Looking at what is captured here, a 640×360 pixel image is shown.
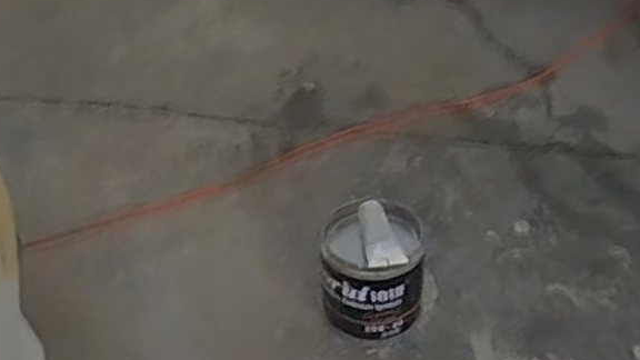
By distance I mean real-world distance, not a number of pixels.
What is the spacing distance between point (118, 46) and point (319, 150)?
0.54 meters

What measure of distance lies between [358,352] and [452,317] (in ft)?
0.51

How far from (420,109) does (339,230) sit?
0.40 m

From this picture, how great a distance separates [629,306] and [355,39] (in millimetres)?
769

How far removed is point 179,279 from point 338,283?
0.899ft

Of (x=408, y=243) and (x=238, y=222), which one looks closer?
(x=408, y=243)

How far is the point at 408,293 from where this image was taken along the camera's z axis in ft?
3.63

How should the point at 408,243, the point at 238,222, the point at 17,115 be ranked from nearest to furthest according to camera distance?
the point at 408,243
the point at 238,222
the point at 17,115

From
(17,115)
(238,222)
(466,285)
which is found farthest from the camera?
(17,115)

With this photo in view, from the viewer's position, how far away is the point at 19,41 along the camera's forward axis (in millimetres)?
1760

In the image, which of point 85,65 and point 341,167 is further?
point 85,65

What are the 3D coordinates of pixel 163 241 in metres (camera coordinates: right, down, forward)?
(-0.268, 0.106, 1.379)

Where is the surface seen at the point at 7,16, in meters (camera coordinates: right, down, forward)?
(-0.731, -0.383, 1.870)

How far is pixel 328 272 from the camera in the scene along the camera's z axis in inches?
44.46

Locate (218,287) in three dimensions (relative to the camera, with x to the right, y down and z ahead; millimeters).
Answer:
(-157, 165, 1237)

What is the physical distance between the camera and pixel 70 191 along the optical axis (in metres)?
1.63

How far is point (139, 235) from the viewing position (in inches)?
54.33

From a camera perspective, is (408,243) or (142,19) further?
(142,19)

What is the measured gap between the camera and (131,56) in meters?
1.71

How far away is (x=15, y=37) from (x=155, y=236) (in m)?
0.69

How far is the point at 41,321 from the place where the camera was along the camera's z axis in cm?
121.4

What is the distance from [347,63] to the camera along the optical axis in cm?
169.4

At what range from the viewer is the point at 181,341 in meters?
1.16
